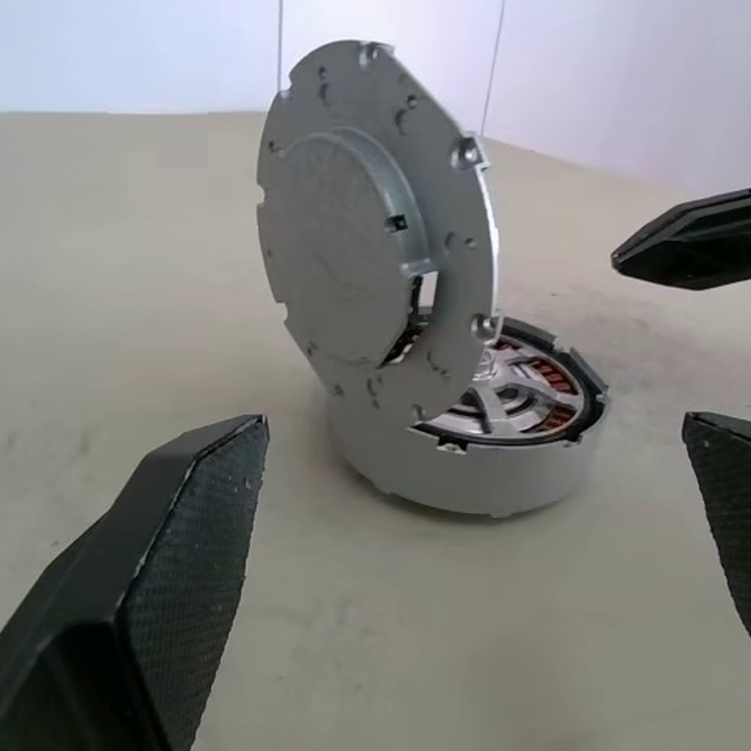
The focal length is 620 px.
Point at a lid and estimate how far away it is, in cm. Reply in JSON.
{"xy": [371, 179], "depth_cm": 13.2}
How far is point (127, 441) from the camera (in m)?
0.204
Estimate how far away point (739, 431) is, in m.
0.088
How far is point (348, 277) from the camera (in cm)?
14.9
